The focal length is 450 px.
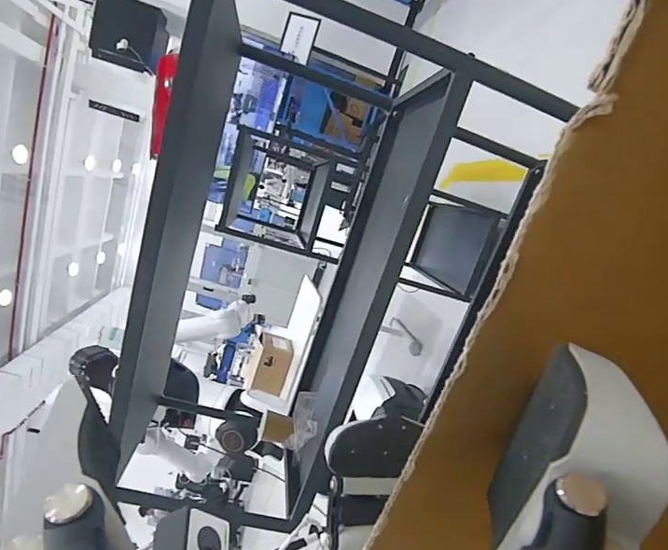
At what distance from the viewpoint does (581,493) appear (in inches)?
2.94

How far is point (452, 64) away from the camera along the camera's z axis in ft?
2.045

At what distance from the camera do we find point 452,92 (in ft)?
2.061

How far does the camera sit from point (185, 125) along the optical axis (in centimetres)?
60.7

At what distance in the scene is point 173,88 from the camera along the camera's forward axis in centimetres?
59.0

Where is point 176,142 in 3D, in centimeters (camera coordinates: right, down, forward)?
(-20.7, -16.4, 60.5)

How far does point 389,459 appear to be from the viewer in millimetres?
243

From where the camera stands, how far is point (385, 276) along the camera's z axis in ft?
2.209

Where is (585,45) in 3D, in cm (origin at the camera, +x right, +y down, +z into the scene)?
(89.3, -81.4, 167.1)

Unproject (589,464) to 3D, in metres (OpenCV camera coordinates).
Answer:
(0.047, 0.036, 0.079)

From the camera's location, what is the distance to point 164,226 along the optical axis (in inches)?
24.80

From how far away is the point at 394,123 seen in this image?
37.03 inches
